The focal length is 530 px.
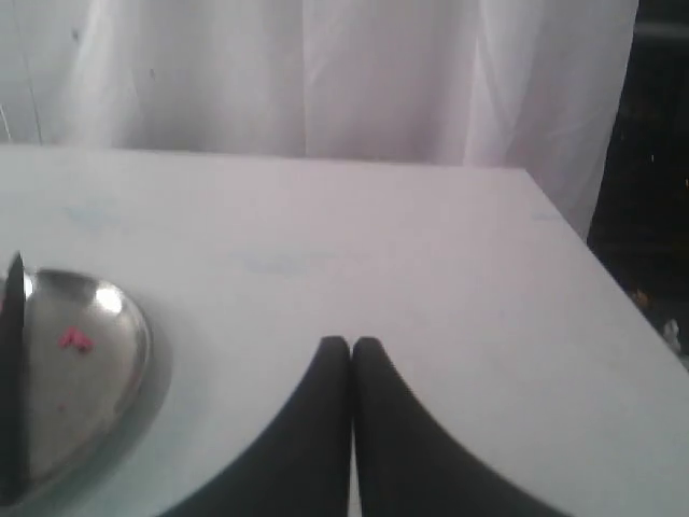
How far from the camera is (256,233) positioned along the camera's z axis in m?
0.54

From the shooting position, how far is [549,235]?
584 mm

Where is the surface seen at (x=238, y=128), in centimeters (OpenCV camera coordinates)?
(-14.6, -14.5, 74.2)

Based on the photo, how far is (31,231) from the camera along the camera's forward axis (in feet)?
1.66

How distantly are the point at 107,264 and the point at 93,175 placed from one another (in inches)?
7.95

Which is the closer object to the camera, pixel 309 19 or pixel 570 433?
pixel 570 433

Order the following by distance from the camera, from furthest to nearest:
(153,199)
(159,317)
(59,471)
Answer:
(153,199) > (159,317) > (59,471)

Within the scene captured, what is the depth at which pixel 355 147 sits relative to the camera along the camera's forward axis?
0.75 m

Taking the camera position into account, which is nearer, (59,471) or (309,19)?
(59,471)

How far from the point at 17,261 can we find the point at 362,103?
0.46 meters

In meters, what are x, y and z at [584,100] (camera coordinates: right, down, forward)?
(0.322, -0.177, 0.716)

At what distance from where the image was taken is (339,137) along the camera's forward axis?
2.458 feet

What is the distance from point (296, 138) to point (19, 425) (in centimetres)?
51.3

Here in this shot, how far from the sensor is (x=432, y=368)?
38.6cm

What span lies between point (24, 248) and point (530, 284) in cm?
46.1

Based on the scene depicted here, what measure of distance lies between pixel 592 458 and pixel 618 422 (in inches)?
1.65

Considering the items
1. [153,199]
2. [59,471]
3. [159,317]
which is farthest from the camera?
[153,199]

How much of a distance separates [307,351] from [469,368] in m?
0.12

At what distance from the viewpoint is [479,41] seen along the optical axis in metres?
0.67

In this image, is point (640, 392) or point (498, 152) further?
point (498, 152)

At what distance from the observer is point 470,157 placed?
0.76m

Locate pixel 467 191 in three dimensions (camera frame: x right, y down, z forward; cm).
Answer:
(15.8, -5.3, 67.4)

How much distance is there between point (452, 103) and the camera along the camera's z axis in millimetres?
728
